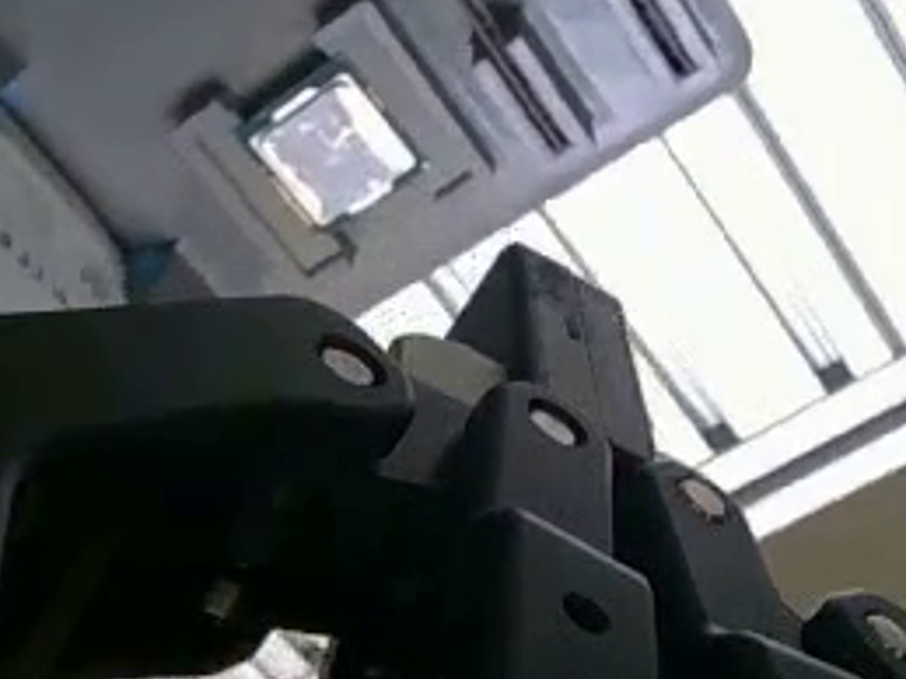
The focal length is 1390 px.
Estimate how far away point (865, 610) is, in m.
0.116
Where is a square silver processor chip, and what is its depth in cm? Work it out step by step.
Location: (327, 141)
Edges: (292, 97), (374, 206)
Size in the image = sqrt((374 - 292)^2 + (206 - 97)^2) = 136 px
Real size: about 3.5 cm
Distance from the camera = focal length * real size / size in the image = 1390 * 3.5 / 136 = 35.8 cm
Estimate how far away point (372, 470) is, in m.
0.109
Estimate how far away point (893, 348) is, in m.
0.408
